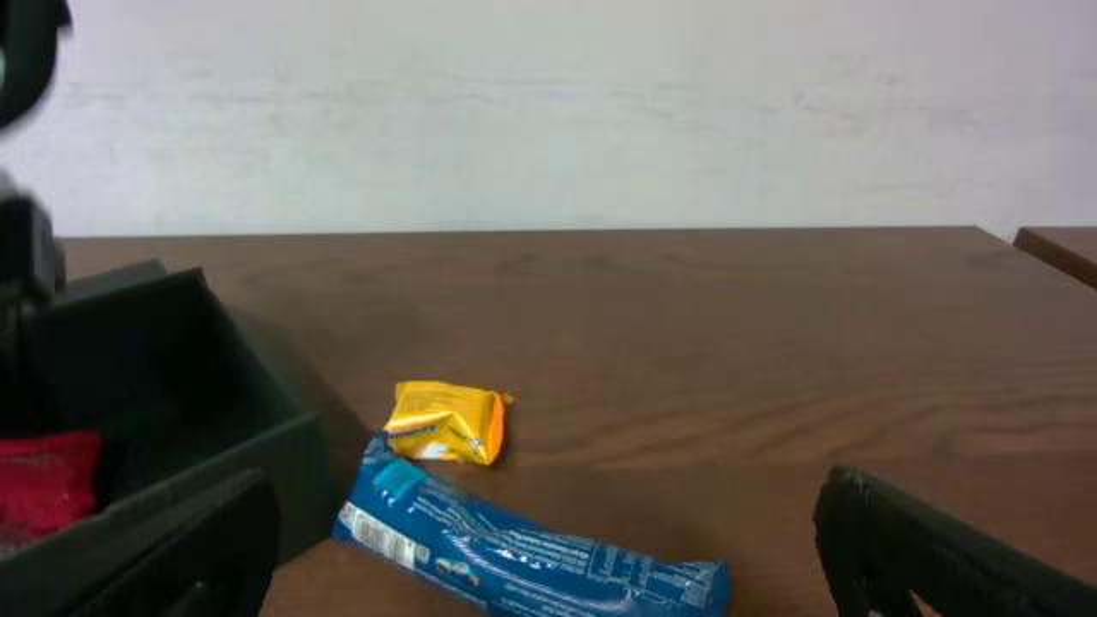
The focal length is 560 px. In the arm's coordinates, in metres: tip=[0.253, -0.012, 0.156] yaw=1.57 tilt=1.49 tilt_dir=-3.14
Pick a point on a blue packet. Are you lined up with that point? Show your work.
Blue packet: at (516, 568)
Where the gripper would land if lowered vertically: below the image
Offset right in the image: about -0.013 m
Offset up in the image: about 0.078 m
Image right, in the arm's axes = (cos(yaw), sin(yaw)) = (cos(1.57), sin(1.57)) = (0.001, 1.000)
Image up, in the arm's axes = (-sin(yaw), cos(yaw)) = (-1.000, 0.001)
Move = offset right * image right + offset up * image up = -0.013 * (0.001, 1.000) + 0.078 * (-1.000, 0.001) = (-0.078, -0.013) m
New position = tip + move = (0.253, -0.012) + (-0.078, -0.013) = (0.175, -0.025) m
Distance to move = sqrt((-0.078)^2 + (-0.013)^2) = 0.079 m
Lined up (within 0.02 m)? 0.079 >= 0.02, so no
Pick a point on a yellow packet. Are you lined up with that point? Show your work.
Yellow packet: at (443, 427)
Where the gripper would land if lowered vertically: below the image
Offset right in the image: about -0.059 m
Offset up in the image: about 0.171 m
Image right, in the arm's axes = (cos(yaw), sin(yaw)) = (cos(1.57), sin(1.57)) = (0.001, 1.000)
Image up, in the arm's axes = (-sin(yaw), cos(yaw)) = (-1.000, 0.001)
Move = offset right * image right + offset up * image up = -0.059 * (0.001, 1.000) + 0.171 * (-1.000, 0.001) = (-0.171, -0.059) m
New position = tip + move = (0.253, -0.012) + (-0.171, -0.059) = (0.082, -0.071) m
Distance to move = sqrt((-0.171)^2 + (-0.059)^2) = 0.181 m
Lined up (within 0.02 m)? 0.181 >= 0.02, so no
